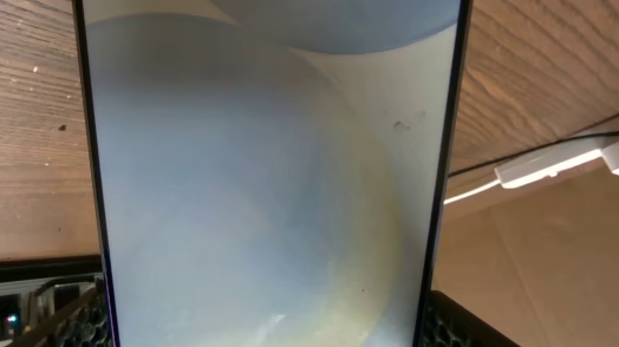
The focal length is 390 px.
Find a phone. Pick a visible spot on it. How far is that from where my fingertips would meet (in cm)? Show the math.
Where the fingertips would meet: at (264, 307), depth ≈ 9.5 cm
Phone: at (271, 65), depth ≈ 7.1 cm
Forward = object depth − fingertip depth = 7.1 − 9.5 = -2.4 cm
Right of the fingertips ≈ 0.2 cm
Down from the fingertips ≈ -5.4 cm
Total distance = √(forward² + right² + down²) = √((-2.4)² + 0.2² + (-5.4)²) = 5.9 cm
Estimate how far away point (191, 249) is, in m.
0.082
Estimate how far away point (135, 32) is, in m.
0.070
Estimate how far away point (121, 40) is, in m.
0.070
